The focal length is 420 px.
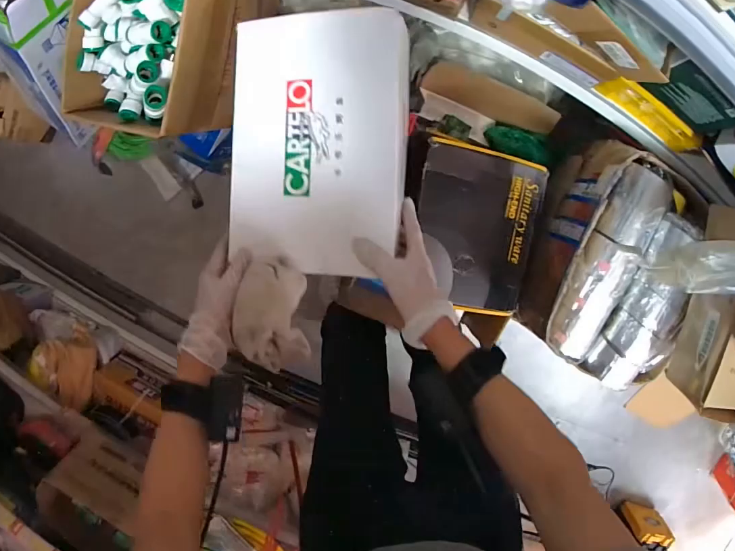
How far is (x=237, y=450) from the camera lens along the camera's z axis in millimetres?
991

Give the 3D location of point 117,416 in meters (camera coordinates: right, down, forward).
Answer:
(-0.667, 0.404, 0.947)

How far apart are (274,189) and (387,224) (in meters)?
0.143

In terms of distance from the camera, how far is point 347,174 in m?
0.464

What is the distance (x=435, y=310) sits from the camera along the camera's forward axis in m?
0.452

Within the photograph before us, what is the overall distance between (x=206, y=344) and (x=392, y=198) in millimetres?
257

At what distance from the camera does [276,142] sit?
470 millimetres

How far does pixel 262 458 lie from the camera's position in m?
0.999

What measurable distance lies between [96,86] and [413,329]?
73.9 cm

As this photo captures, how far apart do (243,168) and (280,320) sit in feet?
0.626

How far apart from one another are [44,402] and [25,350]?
0.190 metres

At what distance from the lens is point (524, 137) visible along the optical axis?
0.733 meters

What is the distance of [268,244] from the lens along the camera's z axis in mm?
490

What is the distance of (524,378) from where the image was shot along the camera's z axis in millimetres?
1304

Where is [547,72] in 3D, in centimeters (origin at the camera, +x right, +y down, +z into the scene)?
(30.8, -31.3, 56.9)

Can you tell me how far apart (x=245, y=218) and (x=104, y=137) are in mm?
786

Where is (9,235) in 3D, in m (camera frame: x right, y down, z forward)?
(-1.247, -0.139, 1.057)

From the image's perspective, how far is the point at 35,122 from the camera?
84.8 centimetres
